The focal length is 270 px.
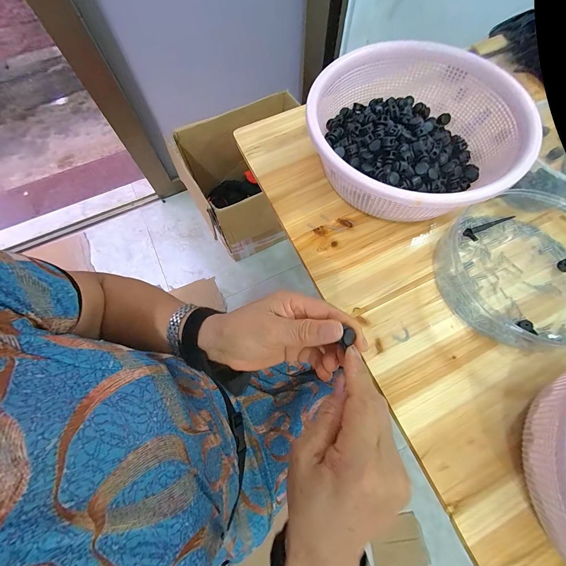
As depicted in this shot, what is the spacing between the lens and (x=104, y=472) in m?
0.173

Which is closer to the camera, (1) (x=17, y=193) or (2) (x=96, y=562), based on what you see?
(2) (x=96, y=562)

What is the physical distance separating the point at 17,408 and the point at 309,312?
0.197 m

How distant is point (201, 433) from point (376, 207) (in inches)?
13.45

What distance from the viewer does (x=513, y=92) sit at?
1.075 feet

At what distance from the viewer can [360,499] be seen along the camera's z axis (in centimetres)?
15.2

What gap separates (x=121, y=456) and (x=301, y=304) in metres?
0.171

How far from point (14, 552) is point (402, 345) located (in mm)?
347

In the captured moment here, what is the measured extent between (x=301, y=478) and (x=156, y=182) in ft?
4.796

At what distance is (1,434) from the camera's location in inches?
5.47

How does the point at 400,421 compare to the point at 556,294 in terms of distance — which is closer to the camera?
the point at 400,421

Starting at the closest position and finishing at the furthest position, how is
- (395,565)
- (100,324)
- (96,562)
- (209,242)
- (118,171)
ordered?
(96,562), (100,324), (395,565), (209,242), (118,171)

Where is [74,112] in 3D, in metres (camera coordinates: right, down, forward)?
(-1.326, -1.081, 1.703)

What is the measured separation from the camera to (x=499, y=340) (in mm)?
325

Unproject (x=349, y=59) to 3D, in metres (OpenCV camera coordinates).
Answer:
(0.093, -0.314, 0.376)

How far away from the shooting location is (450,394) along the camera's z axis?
31.2 centimetres

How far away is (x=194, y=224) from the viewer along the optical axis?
1307mm

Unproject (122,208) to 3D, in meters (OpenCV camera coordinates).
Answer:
(-0.808, -0.376, 1.350)

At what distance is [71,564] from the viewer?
13.9 cm

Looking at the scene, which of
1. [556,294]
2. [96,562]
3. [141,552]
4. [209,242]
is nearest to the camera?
[96,562]

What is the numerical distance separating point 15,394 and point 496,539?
427 mm

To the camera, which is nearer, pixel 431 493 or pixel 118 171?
pixel 431 493

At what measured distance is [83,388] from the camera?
185 mm
